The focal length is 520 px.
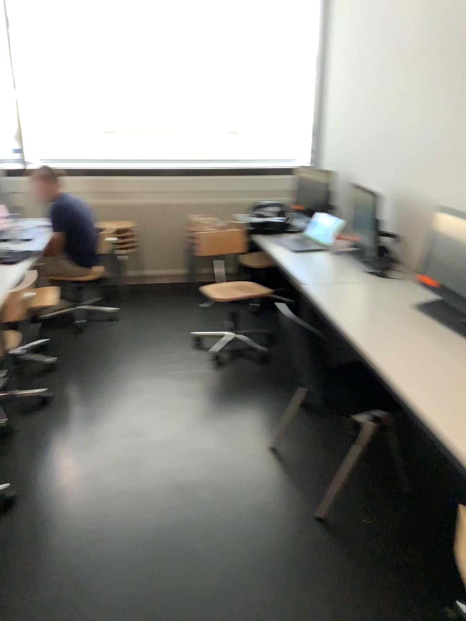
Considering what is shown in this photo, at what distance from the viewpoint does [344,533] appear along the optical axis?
207 centimetres

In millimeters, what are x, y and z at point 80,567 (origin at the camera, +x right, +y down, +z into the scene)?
(-561, 975, 1907)

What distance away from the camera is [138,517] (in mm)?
2148

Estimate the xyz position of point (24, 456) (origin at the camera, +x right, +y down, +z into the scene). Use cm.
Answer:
(-101, 74, 250)

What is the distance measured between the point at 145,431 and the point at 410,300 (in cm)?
152

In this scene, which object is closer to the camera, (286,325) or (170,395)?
(170,395)

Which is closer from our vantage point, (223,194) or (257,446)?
(257,446)

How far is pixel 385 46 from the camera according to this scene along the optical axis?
3717 millimetres

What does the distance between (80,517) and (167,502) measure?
0.36 meters

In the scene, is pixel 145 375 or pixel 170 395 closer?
pixel 170 395

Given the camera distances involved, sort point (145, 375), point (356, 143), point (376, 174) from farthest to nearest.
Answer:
point (356, 143) > point (376, 174) > point (145, 375)

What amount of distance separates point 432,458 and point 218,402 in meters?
1.19

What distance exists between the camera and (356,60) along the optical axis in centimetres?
431

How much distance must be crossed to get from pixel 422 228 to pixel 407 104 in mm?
858

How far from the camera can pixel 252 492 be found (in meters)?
2.30

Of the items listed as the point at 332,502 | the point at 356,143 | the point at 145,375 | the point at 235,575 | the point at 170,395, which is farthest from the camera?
the point at 356,143

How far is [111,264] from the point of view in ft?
14.7

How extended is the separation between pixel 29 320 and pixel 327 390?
170 centimetres

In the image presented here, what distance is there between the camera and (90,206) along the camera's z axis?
4.53 meters

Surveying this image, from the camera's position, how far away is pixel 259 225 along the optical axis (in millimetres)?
4379

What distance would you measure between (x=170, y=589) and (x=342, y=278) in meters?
1.82

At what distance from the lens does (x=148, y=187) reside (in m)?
4.82

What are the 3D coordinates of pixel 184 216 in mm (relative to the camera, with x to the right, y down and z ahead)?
(-457, -844, 4965)
